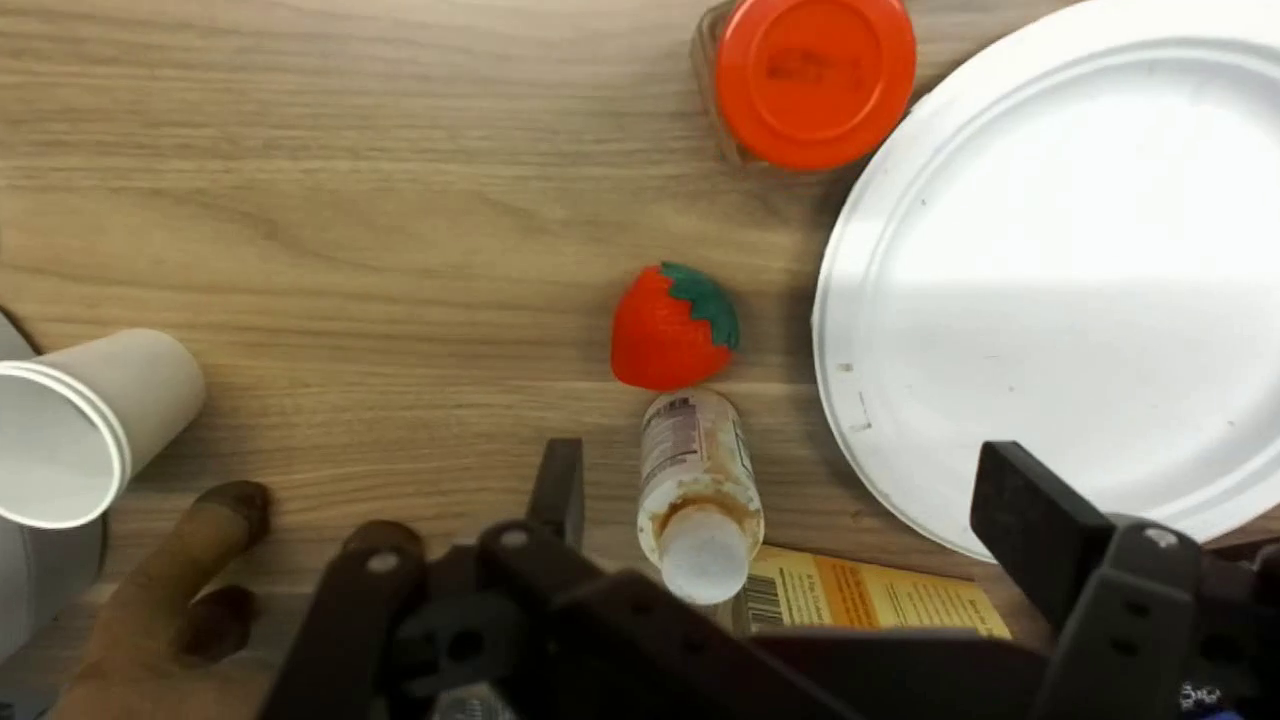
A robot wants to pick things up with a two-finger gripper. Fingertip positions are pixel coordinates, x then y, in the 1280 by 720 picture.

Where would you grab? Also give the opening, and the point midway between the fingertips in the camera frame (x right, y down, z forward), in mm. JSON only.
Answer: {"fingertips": [[586, 315], [764, 315]], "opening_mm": 68, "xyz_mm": [12, -19, 280]}

